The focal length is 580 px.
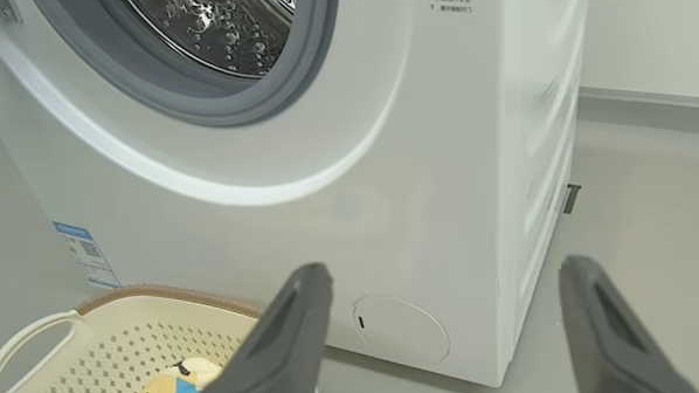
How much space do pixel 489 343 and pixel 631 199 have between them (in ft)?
1.483

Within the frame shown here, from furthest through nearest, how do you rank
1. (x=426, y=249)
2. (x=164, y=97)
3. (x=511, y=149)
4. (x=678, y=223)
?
(x=678, y=223)
(x=164, y=97)
(x=426, y=249)
(x=511, y=149)

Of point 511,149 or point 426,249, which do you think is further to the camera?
point 426,249

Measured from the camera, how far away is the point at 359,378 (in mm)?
680

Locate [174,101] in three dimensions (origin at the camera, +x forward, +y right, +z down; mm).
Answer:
(589, -162, -90)

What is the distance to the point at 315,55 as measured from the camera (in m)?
0.475

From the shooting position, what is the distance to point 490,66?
1.277 feet

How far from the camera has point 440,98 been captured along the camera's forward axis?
424mm

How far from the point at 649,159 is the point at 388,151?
674 mm

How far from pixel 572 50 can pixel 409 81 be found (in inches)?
13.36

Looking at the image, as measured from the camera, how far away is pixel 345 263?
1.922 ft

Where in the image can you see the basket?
[41,356]

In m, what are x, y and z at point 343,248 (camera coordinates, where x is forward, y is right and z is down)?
(0.576, -0.004, 0.052)

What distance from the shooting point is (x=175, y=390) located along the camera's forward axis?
1.869 ft

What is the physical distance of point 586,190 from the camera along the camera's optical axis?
90.3 cm

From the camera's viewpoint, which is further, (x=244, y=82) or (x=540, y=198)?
(x=540, y=198)

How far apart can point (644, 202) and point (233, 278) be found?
617 millimetres

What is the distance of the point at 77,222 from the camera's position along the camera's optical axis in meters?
0.771
